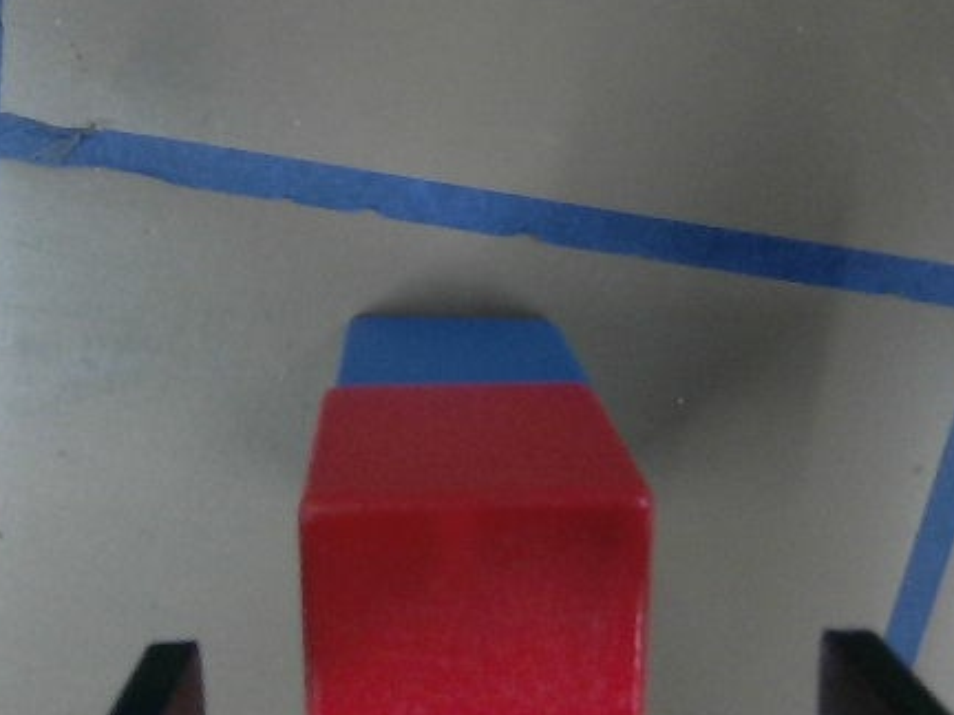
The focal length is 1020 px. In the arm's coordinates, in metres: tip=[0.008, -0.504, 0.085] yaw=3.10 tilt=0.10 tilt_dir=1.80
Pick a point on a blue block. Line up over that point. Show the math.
Blue block: at (456, 347)
Where the gripper would land: (506, 667)
Offset right in the picture ≈ -0.004 m
Offset up in the picture ≈ 0.036 m
Picture right, in the arm's axes = (cos(yaw), sin(yaw)) = (cos(3.10), sin(3.10)) = (-0.999, 0.042)
Picture up, in the arm's axes = (-sin(yaw), cos(yaw)) = (-0.042, -0.999)
Move = offset right × picture right + offset up × picture up = -0.004 × (-0.999, 0.042) + 0.036 × (-0.042, -0.999) = (0.002, -0.036) m
Goal = tip + move = (0.008, -0.504) + (0.002, -0.036) = (0.010, -0.540) m
Distance to move = √(0.002² + (-0.036)²) = 0.036 m
Lined up to begin with (within 0.02 m)? 0.036 ≥ 0.02, so no
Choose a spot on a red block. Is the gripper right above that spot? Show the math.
Red block: at (473, 590)
Where the gripper would land: (506, 667)
Offset right in the picture ≈ -0.006 m
Offset up in the picture ≈ 0.020 m
Picture right, in the arm's axes = (cos(yaw), sin(yaw)) = (cos(3.10), sin(3.10)) = (-0.999, 0.042)
Picture up, in the arm's axes = (-sin(yaw), cos(yaw)) = (-0.042, -0.999)
Move = offset right × picture right + offset up × picture up = -0.006 × (-0.999, 0.042) + 0.020 × (-0.042, -0.999) = (0.005, -0.020) m
Goal = tip + move = (0.008, -0.504) + (0.005, -0.020) = (0.013, -0.524) m
Distance to move = √(0.005² + (-0.020)²) = 0.021 m
Lined up (within 0.02 m)? 0.021 ≥ 0.02, so no
